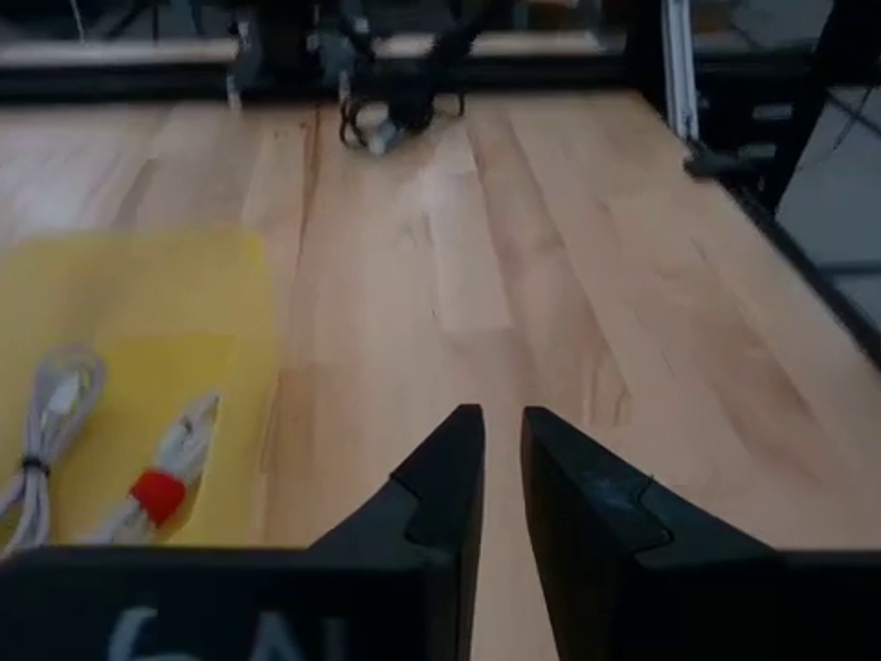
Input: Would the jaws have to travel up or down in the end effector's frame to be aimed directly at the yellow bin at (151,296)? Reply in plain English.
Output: In the gripper's own frame, the vertical direction toward the yellow bin at (151,296) is down.
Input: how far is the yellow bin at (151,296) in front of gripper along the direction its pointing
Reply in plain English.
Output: Along where the gripper points, the separation between its tips and the yellow bin at (151,296) is 21.9 centimetres.
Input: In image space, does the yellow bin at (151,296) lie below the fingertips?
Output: No.
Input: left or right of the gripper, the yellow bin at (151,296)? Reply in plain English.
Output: To reach the yellow bin at (151,296), the hand has to go left.
